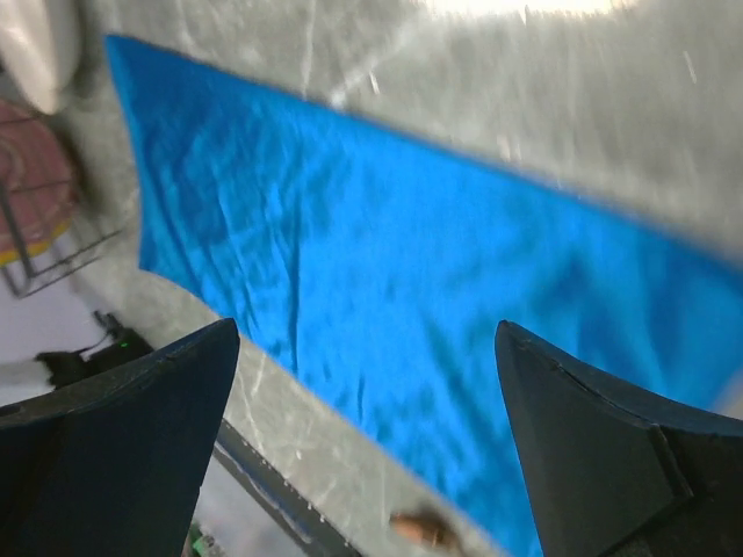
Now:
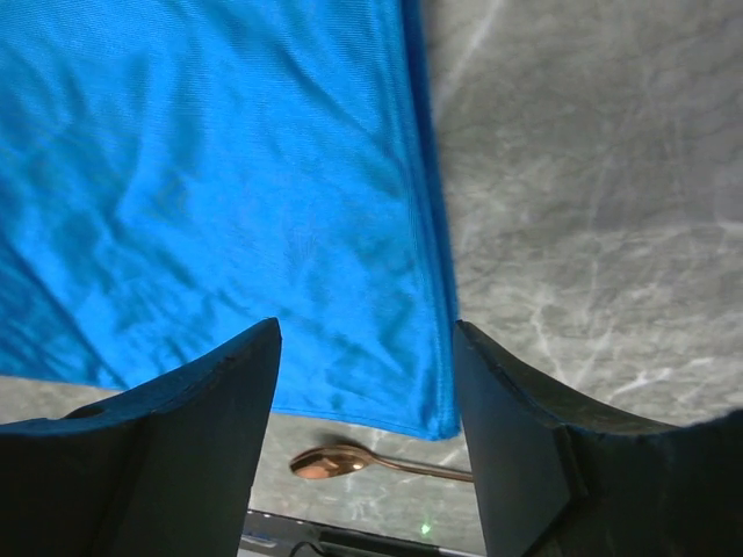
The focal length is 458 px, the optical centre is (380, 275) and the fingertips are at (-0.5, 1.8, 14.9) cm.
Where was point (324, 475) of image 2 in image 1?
[414, 540]
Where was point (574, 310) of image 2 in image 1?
out of view
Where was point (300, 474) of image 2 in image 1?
[396, 527]
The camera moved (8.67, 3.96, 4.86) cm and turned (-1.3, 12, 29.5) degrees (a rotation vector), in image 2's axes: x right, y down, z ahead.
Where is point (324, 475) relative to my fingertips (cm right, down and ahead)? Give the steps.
In image 1: (414, 540)
Lens distortion: small
Corrected for the turn = (414, 540) rotated by (1.3, -12, -29.5) degrees = (442, 495)
Parallax in x = 442 - 324 = 118 px
Pixels from centre = 442 - 380 = 62 px
Depth = (focal length * move right - pixels from centre * move ahead) / parallax = (458 * 8.67 - 62 * 4.86) / 118 = (3970.86 - 301.32) / 118 = 3669.54 / 118 = 31.1 cm
Right of the camera = (x - centre x) * depth / focal length = (324 - 380) * 31.1 / 458 = -3.8 cm
Down from the camera = (y - centre y) * depth / focal length = (475 - 275) * 31.1 / 458 = 13.6 cm
Offset = (right, down, depth) - fingertips = (-3.8, 13.6, 31.1) - (-0.5, 1.8, 14.9) = (-3.3, 11.8, 16.2) cm
Between the fingers? no
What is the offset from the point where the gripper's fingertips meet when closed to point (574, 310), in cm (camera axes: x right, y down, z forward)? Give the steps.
In image 1: out of view, so can't triangulate
Depth by eye ≈ 18.2 cm
Right of the camera = (x - centre x) * depth / focal length = (574 - 380) * 18.2 / 458 = 7.7 cm
Down from the camera = (y - centre y) * depth / focal length = (310 - 275) * 18.2 / 458 = 1.4 cm
Offset = (right, down, depth) - fingertips = (7.7, 1.4, 18.2) - (-0.5, 1.8, 14.9) = (8.2, -0.4, 3.3) cm
Between the fingers? no
